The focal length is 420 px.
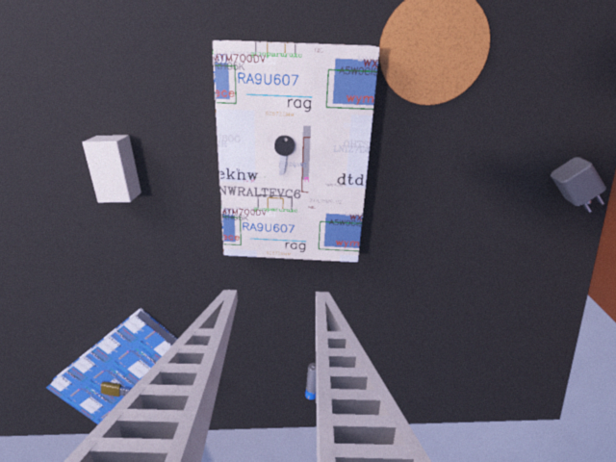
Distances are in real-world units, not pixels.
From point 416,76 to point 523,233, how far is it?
20.5cm

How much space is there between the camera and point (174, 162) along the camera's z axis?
430mm

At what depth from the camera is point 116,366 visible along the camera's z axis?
0.53 metres

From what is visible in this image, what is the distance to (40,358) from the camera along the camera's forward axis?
1.812ft

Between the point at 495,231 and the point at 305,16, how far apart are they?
0.946 feet

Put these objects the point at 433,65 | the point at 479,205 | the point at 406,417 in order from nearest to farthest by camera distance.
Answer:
the point at 433,65 → the point at 479,205 → the point at 406,417

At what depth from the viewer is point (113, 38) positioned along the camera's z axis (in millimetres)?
382

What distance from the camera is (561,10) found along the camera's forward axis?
360 millimetres

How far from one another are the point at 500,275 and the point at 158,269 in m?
0.39

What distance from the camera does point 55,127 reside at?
419 millimetres

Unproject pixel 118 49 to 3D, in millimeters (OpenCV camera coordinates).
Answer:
(-175, -168, 386)

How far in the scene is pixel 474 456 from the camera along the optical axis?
6.107 ft

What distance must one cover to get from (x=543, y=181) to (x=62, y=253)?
53.0cm

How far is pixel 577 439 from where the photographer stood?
1792 mm

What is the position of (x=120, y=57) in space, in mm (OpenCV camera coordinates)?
(-175, -162, 388)

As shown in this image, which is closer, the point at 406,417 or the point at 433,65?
the point at 433,65

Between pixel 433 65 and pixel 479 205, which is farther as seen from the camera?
pixel 479 205
